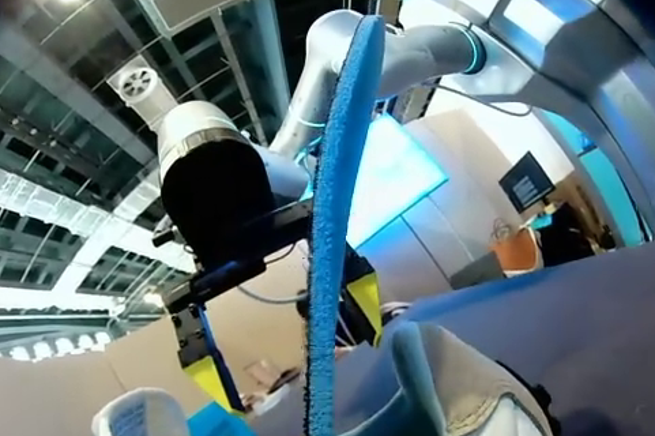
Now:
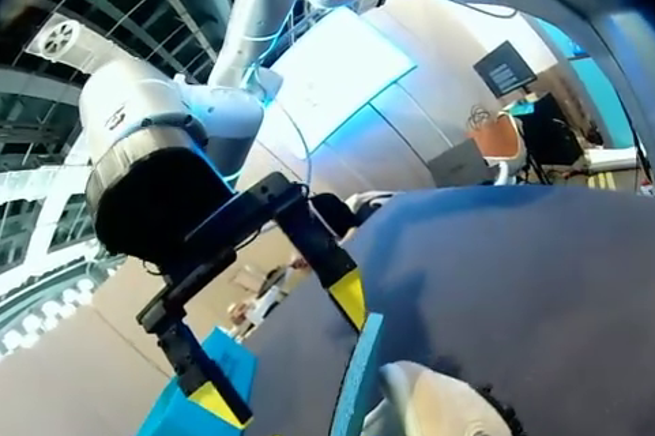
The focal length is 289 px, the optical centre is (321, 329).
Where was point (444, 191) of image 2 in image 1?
[464, 290]
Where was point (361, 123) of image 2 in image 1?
[391, 236]
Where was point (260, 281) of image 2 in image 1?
[274, 378]
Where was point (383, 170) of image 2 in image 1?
[407, 285]
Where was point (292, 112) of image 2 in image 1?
hidden
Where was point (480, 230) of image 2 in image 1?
[497, 311]
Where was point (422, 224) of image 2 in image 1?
[442, 317]
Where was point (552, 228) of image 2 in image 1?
[564, 291]
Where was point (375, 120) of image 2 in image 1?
[404, 234]
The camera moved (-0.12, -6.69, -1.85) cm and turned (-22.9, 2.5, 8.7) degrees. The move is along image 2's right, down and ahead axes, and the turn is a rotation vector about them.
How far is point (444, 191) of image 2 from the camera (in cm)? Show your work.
Match in image 1: (464, 290)
Lens distortion: too large to triangulate
Depth by eye ≈ 57.2 cm
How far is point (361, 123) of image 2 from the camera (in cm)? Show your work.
Match in image 1: (391, 236)
Lens distortion: too large to triangulate
Depth by eye ≈ 160.2 cm
